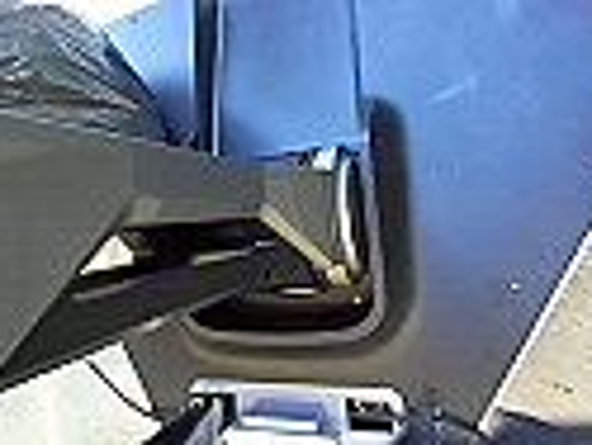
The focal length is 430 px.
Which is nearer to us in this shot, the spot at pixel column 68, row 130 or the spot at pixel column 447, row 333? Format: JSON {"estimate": "spot at pixel column 68, row 130"}
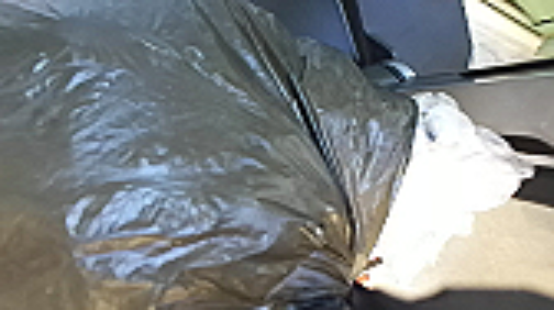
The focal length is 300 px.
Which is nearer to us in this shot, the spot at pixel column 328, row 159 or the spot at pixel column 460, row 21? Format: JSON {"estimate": "spot at pixel column 328, row 159"}
